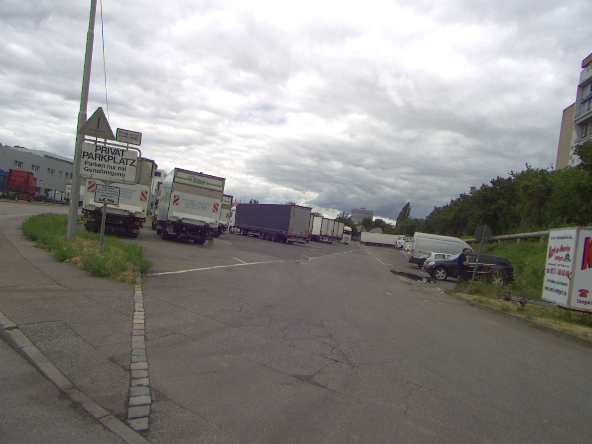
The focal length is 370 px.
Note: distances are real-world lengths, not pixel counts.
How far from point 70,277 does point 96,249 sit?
309 centimetres

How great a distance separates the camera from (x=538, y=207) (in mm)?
42204

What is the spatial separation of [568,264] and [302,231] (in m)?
29.4

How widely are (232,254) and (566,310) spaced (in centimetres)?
1197

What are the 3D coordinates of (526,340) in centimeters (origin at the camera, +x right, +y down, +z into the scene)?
(445, 221, 720)

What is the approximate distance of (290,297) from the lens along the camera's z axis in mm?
7882

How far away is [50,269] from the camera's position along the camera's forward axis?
7.22m

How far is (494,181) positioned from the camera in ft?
171

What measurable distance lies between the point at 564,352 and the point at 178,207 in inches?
620

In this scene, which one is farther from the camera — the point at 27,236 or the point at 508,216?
the point at 508,216

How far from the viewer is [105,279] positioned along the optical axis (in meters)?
7.00

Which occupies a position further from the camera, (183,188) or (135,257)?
(183,188)

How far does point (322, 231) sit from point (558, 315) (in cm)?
4941

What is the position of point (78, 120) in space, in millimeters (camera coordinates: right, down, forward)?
(-6461, -2914, 10694)

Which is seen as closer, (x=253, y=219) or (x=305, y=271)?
(x=305, y=271)

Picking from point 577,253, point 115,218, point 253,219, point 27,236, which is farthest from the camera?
point 253,219

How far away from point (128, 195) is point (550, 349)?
1544 cm

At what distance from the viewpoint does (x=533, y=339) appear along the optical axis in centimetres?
735

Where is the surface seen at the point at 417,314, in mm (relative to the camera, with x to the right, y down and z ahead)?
(2694, 1975, 8180)

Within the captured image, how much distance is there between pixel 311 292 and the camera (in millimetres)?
9050

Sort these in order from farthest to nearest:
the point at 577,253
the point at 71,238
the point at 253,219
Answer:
the point at 253,219, the point at 71,238, the point at 577,253

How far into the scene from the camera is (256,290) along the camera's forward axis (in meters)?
8.02

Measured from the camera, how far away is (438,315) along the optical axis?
27.6 ft
